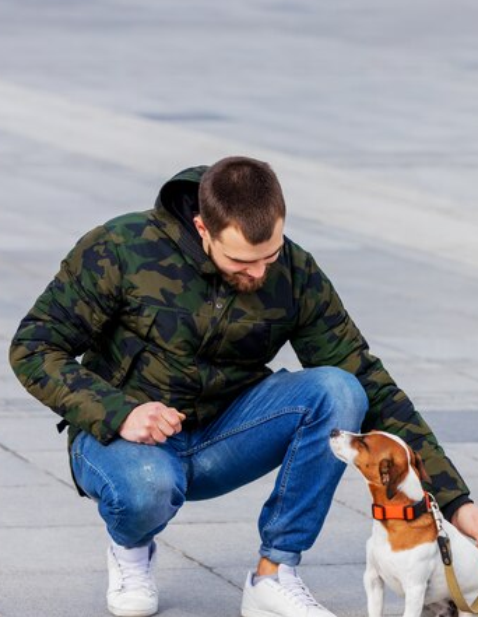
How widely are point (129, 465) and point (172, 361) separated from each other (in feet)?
1.18

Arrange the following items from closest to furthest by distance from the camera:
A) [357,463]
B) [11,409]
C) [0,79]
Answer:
[357,463] < [11,409] < [0,79]

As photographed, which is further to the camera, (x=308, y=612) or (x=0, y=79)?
(x=0, y=79)

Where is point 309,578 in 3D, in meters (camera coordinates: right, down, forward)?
(0.20, 0.77, 11.33)

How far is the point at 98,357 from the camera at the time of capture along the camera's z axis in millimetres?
10498

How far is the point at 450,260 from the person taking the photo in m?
22.1

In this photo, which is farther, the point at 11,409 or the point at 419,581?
the point at 11,409

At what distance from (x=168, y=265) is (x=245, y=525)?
2.27 meters

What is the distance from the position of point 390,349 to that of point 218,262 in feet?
25.5

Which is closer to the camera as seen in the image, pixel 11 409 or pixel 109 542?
pixel 109 542

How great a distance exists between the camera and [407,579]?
9635 millimetres

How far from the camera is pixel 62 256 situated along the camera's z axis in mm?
21597

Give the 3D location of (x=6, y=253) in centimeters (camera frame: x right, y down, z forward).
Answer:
(-128, -30, 2178)

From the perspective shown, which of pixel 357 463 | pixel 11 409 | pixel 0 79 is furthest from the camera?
pixel 0 79

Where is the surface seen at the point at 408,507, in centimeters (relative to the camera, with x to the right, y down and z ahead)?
(41, 48, 960)

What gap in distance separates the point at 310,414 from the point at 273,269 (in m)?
0.39

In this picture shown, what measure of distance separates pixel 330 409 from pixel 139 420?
0.60m

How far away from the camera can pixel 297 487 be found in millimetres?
10342

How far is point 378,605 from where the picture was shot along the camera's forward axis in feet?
32.3

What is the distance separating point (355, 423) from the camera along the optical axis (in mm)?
10166

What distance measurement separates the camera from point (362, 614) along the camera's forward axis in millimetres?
10640

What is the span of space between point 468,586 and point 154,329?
1.08 metres

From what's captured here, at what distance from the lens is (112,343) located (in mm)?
10406
